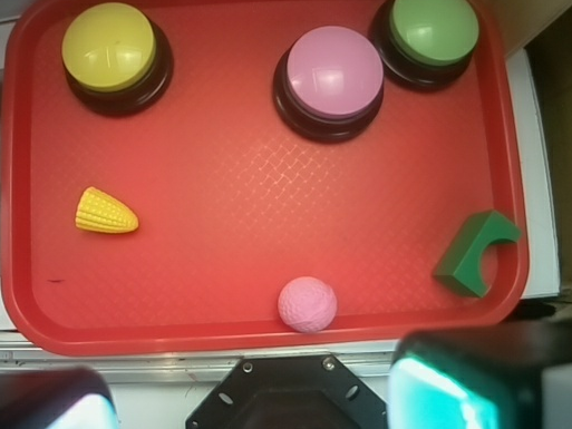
Input: The pink button at (335, 72) is how far from the camera? (in millimetres) Return JSON.
Output: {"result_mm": 257}
Input: The yellow toy corn at (104, 212) is how far from the camera? (in millimetres) Return JSON.
Output: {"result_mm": 263}
Input: The green-topped button at (432, 25) is how far from the camera? (in millimetres) Return JSON.
Output: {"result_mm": 257}
Input: The red tray at (221, 186) is how far from the camera? (in millimetres) Return JSON.
Output: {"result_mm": 288}
Input: The yellow-topped button at (109, 48) is how far from the camera? (in millimetres) Return JSON.
Output: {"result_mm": 258}
Input: The green block at (475, 253) is how far from the camera? (in millimetres) Return JSON.
Output: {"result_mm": 257}
Input: width of the pink button at (335, 72)? (in millimetres) Return JSON.
Output: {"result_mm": 70}
Input: Before the grasp: does the small light-pink dimpled ball at (307, 302) fit within a 21 mm grip aperture? Return JSON.
Output: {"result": false}
